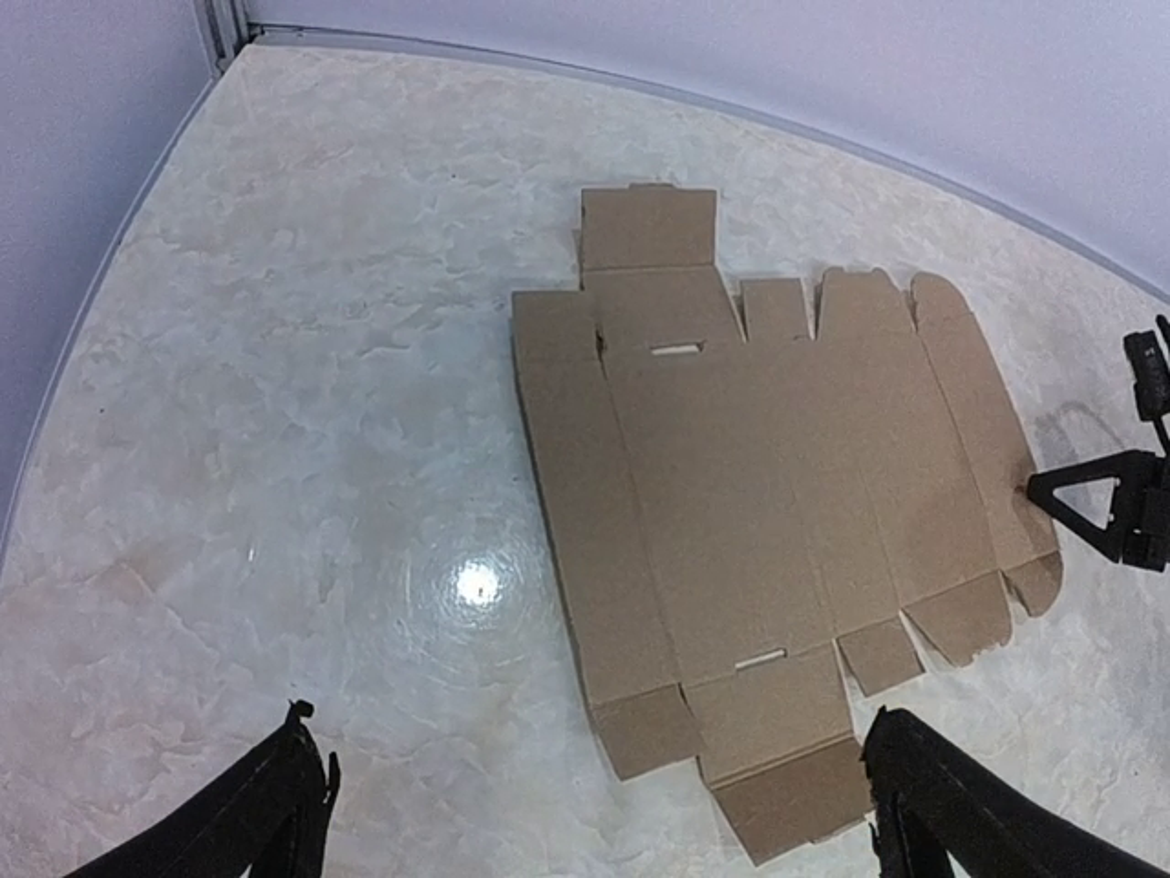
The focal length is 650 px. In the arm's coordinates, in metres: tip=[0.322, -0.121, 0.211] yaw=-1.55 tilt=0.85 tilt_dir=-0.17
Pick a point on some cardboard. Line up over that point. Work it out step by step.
Cardboard: at (774, 489)
Where the gripper would land: (500, 709)
Gap right in the picture: about 0.147 m
Gap up in the picture: about 0.112 m
Picture right, in the arm's axes = (cos(yaw), sin(yaw)) = (cos(-1.55), sin(-1.55)) = (0.021, -1.000)
Picture up, in the arm's axes = (-sin(yaw), cos(yaw)) = (1.000, 0.021)
Move = gap right * picture right + gap up * picture up = 0.147 * (0.021, -1.000) + 0.112 * (1.000, 0.021) = (0.115, -0.145) m
New position = tip + move = (0.322, -0.121) + (0.115, -0.145) = (0.437, -0.266) m
Length of the move = sqrt(0.115^2 + (-0.145)^2) = 0.185 m
Lined up already (within 0.02 m)? 0.185 >= 0.02, so no
